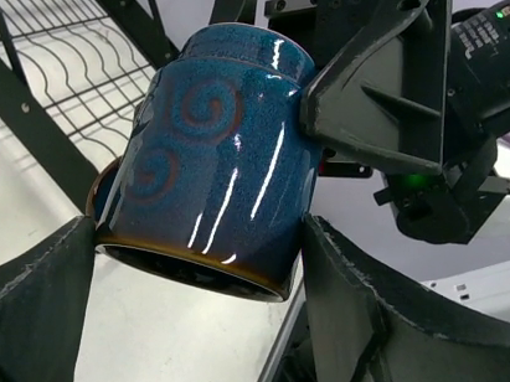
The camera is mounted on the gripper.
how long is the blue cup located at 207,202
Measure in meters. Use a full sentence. From one end to the other, the blue cup located at 207,202 is roughly 0.086 m.
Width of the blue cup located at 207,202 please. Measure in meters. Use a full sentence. The blue cup located at 207,202 is approximately 0.058 m in width.
